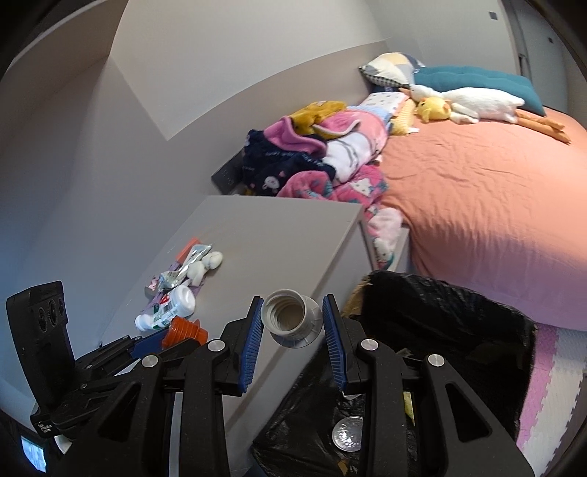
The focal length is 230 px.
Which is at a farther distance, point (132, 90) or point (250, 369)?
point (132, 90)

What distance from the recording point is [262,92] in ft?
2.29

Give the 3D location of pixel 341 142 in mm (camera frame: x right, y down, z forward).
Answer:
(156, -349, 686)

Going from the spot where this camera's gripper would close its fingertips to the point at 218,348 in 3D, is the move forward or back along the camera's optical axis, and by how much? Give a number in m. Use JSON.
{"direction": "back", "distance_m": 0.054}

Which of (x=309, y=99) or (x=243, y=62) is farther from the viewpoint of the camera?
(x=309, y=99)

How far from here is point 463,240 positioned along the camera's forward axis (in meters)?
0.55

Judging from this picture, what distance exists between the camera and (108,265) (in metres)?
0.45

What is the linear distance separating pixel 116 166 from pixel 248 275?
46.2cm

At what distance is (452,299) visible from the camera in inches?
10.82

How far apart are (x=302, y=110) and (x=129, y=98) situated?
62.8 cm

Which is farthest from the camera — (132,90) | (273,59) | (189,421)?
(273,59)

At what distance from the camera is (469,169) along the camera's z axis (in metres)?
0.63

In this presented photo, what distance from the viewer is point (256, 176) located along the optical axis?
0.63 meters

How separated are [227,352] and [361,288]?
31.1cm

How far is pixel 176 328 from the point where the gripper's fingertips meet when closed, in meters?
0.10

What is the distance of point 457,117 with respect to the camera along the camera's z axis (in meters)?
0.83

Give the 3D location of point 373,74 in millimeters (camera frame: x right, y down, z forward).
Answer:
(559, -1215, 1171)

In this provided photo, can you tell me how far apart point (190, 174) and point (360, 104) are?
1174 mm

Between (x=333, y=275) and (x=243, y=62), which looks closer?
(x=333, y=275)

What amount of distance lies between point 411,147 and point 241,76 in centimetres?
76.9

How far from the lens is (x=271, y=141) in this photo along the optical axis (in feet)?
1.90

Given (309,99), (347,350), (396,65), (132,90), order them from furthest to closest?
(396,65), (309,99), (132,90), (347,350)

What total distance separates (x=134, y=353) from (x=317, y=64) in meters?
1.29

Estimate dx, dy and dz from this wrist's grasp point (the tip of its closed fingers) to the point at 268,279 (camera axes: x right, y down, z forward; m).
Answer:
(-0.039, 0.010, 0.192)

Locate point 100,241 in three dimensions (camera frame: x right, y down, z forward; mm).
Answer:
(-501, -13, 421)

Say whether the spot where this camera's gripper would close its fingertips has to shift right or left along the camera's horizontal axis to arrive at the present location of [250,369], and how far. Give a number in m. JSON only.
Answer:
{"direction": "left", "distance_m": 0.019}

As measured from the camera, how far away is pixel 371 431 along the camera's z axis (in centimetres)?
4.1
